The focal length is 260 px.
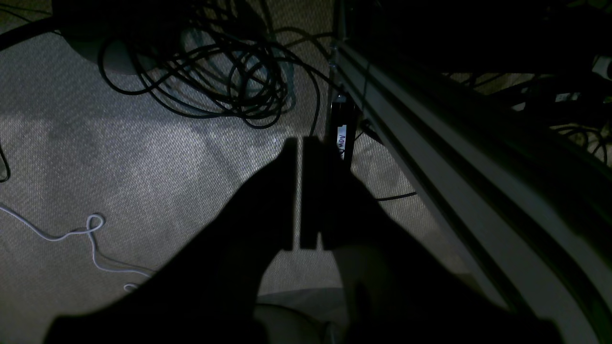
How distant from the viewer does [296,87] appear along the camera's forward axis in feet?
2.47

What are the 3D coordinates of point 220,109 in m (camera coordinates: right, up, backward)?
(-0.273, 0.197, -0.780)

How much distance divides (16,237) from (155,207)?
1.727 ft

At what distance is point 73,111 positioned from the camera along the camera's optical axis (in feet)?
2.40

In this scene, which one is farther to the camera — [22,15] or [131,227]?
[131,227]

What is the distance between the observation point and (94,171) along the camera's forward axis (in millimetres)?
831

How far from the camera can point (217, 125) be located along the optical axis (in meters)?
0.79

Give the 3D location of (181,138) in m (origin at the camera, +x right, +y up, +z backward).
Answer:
(-0.399, 0.111, -0.799)

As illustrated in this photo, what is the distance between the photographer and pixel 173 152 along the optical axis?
0.82 meters

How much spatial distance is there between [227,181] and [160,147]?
0.754ft

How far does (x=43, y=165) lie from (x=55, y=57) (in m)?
0.36

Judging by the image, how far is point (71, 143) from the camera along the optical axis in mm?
781

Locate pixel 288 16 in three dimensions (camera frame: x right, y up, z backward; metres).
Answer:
(-0.061, 0.425, -0.695)

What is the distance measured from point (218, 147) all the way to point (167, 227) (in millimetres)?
400

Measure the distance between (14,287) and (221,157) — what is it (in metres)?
1.09

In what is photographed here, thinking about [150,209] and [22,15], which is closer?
[22,15]

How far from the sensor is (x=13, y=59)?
657 millimetres

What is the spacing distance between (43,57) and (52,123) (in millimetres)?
186

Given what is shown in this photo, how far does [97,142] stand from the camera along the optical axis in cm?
78.4

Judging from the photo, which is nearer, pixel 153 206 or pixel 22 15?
pixel 22 15

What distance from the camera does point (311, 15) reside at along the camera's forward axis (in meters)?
0.70
